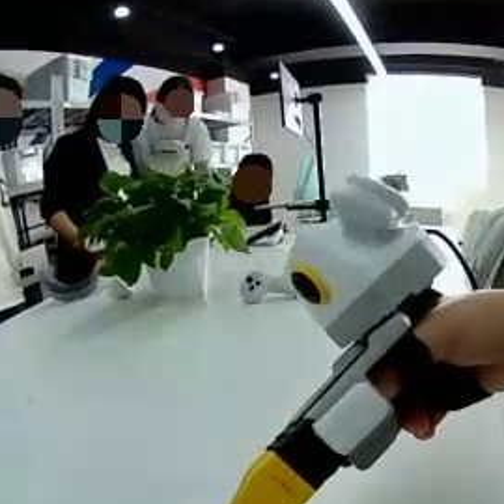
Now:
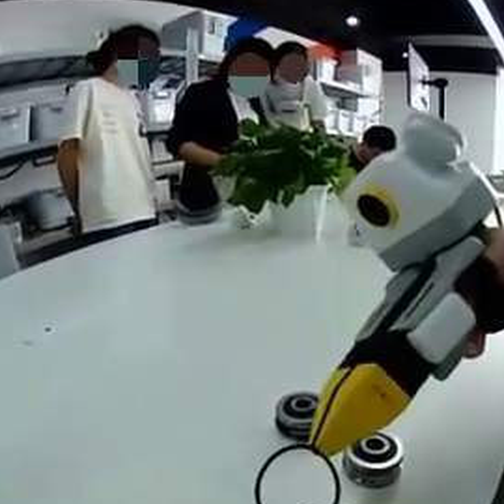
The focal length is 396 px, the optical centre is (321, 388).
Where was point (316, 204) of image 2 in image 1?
[198, 260]
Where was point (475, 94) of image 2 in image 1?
[345, 104]
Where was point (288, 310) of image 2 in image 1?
[191, 424]
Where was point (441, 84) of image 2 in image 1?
[314, 100]
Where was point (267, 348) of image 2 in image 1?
[179, 497]
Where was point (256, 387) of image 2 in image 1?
out of view
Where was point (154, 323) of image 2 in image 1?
[34, 471]
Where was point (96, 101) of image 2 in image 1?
out of view
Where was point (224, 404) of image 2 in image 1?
out of view
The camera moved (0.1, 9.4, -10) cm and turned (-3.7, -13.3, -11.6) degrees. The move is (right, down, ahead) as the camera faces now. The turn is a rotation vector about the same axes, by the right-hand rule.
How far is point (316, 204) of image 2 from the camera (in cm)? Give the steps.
In image 1: (198, 260)
Lens distortion: too large to triangulate
Depth by eye ≈ 87.0 cm
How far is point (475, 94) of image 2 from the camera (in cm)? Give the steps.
In image 1: (345, 104)
Lens distortion: too large to triangulate
Depth by eye ≈ 400.4 cm
